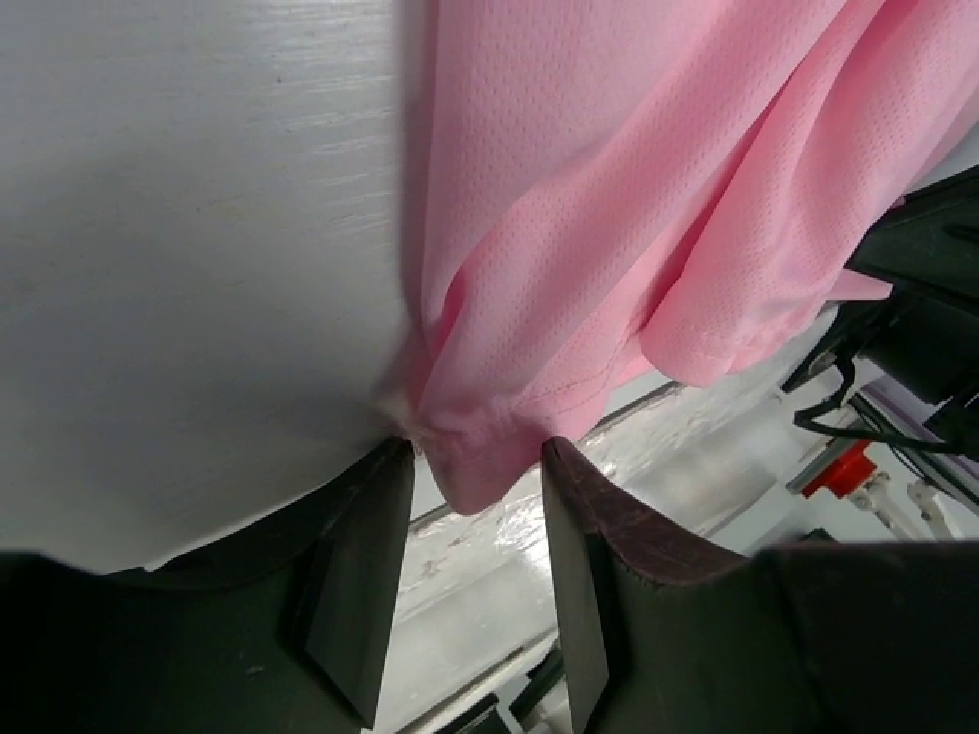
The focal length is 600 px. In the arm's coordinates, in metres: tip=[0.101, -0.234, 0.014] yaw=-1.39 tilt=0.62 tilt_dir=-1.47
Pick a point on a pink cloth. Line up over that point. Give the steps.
Pink cloth: pixel (661, 175)
Spot straight below the gripper: (470, 440)
Gap right in the image ≈ 0.042 m
Gap up in the image ≈ 0.063 m
Image right, in the arm's axes = (cos(yaw), sin(yaw)) = (cos(-1.39), sin(-1.39)) = (0.180, -0.984)
Image up, in the arm's axes = (-sin(yaw), cos(yaw)) = (0.984, 0.180)
Move = gap right * image right + gap up * image up = 0.042 * (0.180, -0.984) + 0.063 * (0.984, 0.180) = (0.070, -0.030) m
Target = tip + move = (0.101, -0.234) + (0.070, -0.030) = (0.171, -0.264) m
Distance to move = sqrt(0.070^2 + (-0.030)^2) = 0.076 m
Lined up before moving (within 0.02 m)? 0.076 >= 0.02, so no
